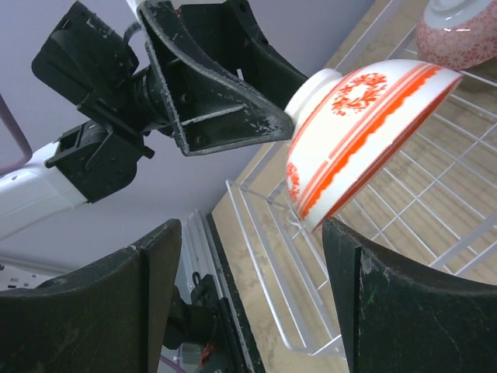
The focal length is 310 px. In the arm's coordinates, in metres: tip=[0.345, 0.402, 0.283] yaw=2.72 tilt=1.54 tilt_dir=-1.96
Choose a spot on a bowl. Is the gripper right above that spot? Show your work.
Bowl: at (352, 122)
Going straight down, the gripper lands at: (451, 315)
Gap right in the picture ≈ 0.060 m (as if seen from straight overhead; perspective puts the point's pixel left of the landing spot)
Gap up in the picture ≈ 0.025 m
Picture right, in the arm's axes = (cos(yaw), sin(yaw)) = (cos(2.72), sin(2.72)) = (-0.912, 0.409)
Picture up, in the arm's axes = (-sin(yaw), cos(yaw)) = (-0.409, -0.912)
Move = gap right * picture right + gap up * picture up = 0.060 * (-0.912, 0.409) + 0.025 * (-0.409, -0.912) = (-0.065, 0.002) m
Goal = tip + move = (0.345, 0.402) + (-0.065, 0.002) = (0.280, 0.404) m
Length of the move = sqrt((-0.065)^2 + 0.002^2) = 0.065 m
Lined up (within 0.02 m)? 0.065 >= 0.02, so no
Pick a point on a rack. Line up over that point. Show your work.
Rack: at (430, 206)
Going straight down, the gripper lands at: (451, 315)
Gap right in the picture ≈ 0.020 m (as if seen from straight overhead; perspective puts the point's pixel left of the landing spot)
Gap up in the picture ≈ 0.116 m
Picture right, in the arm's axes = (cos(yaw), sin(yaw)) = (cos(2.72), sin(2.72)) = (-0.912, 0.409)
Picture up, in the arm's axes = (-sin(yaw), cos(yaw)) = (-0.409, -0.912)
Move = gap right * picture right + gap up * picture up = 0.020 * (-0.912, 0.409) + 0.116 * (-0.409, -0.912) = (-0.066, -0.098) m
Goal = tip + move = (0.345, 0.402) + (-0.066, -0.098) = (0.279, 0.304) m
Length of the move = sqrt((-0.066)^2 + (-0.098)^2) = 0.118 m
Lined up before the move (within 0.02 m)? 0.118 >= 0.02, so no
